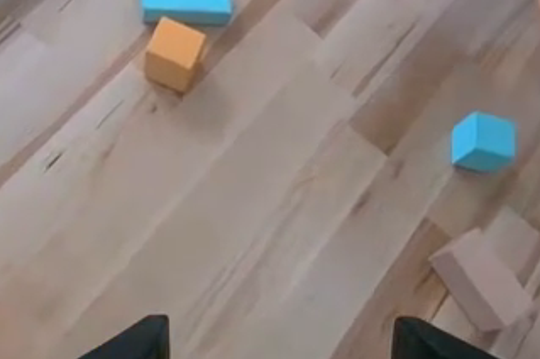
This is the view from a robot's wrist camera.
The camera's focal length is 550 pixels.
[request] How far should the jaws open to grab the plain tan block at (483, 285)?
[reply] 3.8 centimetres.
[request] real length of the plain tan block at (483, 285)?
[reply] 6.1 centimetres.
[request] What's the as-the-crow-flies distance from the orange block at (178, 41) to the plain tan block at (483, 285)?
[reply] 24.9 centimetres.
